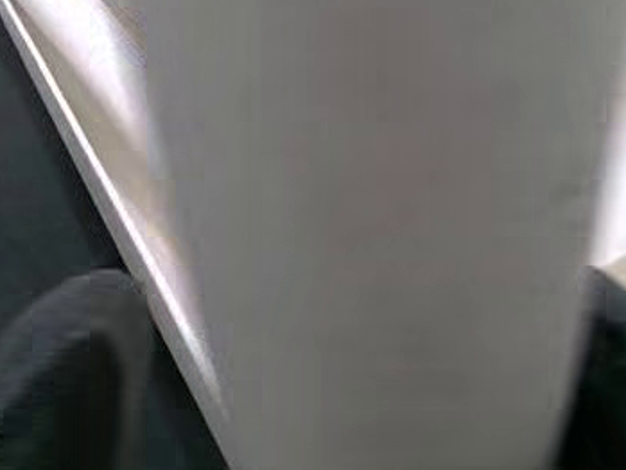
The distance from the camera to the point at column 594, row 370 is 6.7 centimeters.
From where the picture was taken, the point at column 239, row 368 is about 6.9 centimeters away.
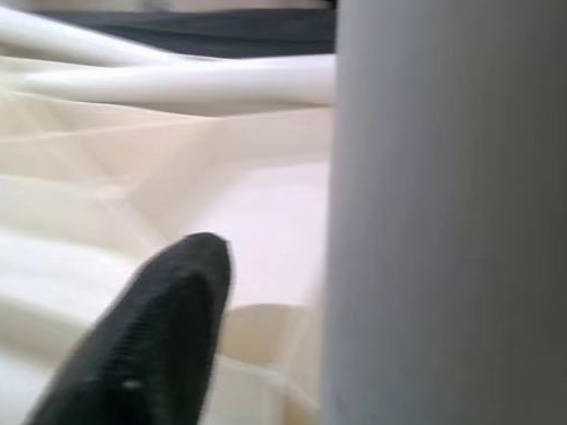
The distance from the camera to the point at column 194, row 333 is 7.7 centimeters.
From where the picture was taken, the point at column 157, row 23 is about 78.0 centimeters away.
